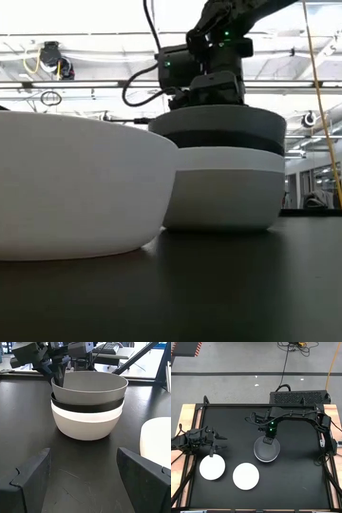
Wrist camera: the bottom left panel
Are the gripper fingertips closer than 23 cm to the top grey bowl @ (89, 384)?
no

